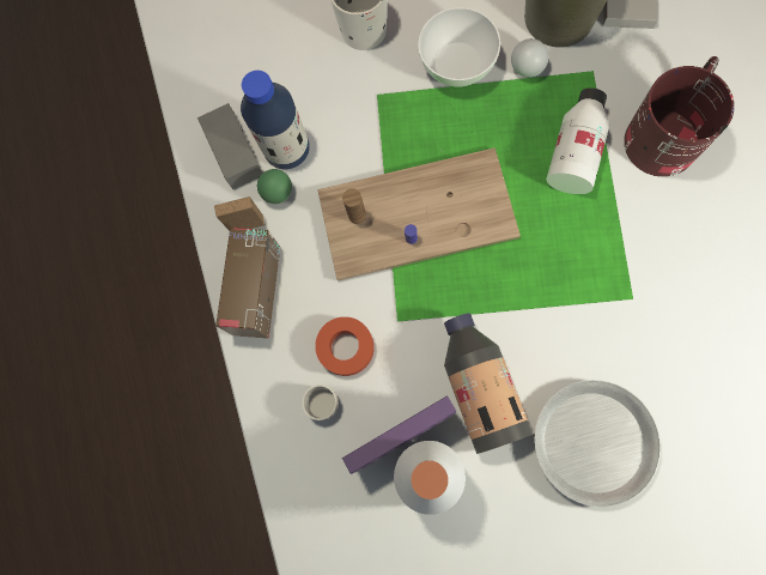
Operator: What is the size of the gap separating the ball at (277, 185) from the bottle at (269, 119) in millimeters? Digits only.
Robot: 10
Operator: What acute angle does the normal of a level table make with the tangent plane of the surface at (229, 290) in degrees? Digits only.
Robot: 90
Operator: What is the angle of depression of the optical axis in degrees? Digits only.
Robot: 76
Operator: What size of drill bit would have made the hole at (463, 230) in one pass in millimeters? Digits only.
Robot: 17
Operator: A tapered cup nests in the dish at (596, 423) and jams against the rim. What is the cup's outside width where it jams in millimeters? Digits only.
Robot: 124
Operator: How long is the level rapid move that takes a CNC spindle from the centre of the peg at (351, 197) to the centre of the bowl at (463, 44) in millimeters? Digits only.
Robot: 225
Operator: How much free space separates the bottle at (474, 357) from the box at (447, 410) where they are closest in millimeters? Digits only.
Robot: 7
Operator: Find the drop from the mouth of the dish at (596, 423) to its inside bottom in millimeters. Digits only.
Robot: 15
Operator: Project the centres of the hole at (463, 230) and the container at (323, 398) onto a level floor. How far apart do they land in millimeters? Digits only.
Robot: 246
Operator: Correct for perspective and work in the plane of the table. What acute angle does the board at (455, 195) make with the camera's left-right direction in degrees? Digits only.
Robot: 13
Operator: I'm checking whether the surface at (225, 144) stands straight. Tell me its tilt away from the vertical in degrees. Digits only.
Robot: 90
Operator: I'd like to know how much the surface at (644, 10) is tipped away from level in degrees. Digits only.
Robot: 0
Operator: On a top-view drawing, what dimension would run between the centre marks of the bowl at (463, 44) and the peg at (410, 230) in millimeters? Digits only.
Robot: 226
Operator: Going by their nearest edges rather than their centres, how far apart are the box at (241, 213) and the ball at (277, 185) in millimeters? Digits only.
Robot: 12
